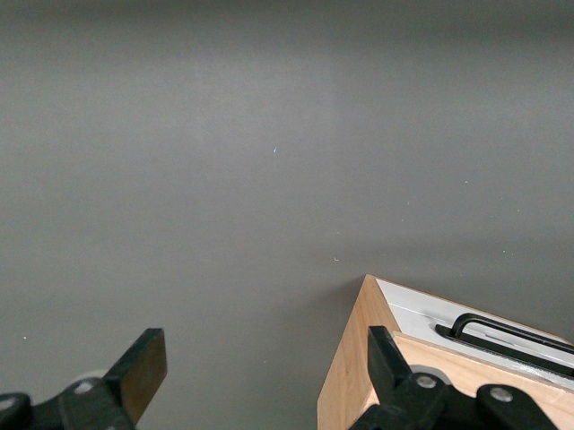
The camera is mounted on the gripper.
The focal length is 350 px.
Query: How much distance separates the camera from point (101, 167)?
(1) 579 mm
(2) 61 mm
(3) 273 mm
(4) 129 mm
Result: (1) 579 mm
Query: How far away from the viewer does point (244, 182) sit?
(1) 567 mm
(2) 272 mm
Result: (1) 567 mm
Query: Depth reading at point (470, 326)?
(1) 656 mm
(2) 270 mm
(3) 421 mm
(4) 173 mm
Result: (3) 421 mm
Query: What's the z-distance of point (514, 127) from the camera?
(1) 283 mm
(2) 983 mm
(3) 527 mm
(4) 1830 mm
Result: (3) 527 mm
